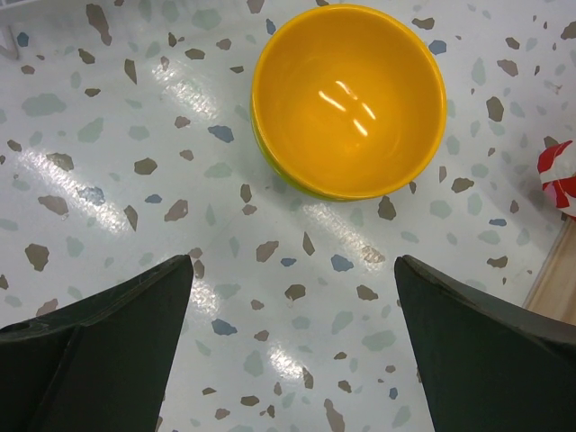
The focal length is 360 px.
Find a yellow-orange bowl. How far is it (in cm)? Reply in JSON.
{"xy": [348, 101], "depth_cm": 24.0}
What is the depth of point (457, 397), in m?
0.094
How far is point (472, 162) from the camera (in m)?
0.293
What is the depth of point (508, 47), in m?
0.295
